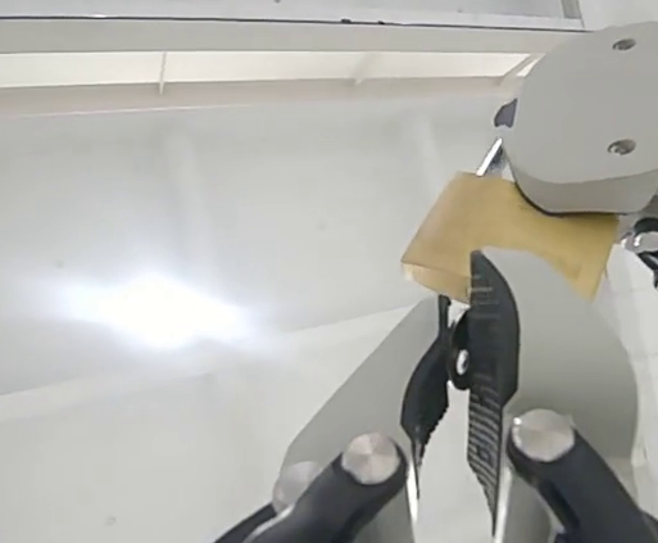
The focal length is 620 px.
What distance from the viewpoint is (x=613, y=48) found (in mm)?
163

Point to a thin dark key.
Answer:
(459, 351)

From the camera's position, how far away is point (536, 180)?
0.147 metres

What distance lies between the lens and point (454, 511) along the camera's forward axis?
2.795 metres

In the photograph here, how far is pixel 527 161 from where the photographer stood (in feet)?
0.495

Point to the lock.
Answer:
(458, 236)
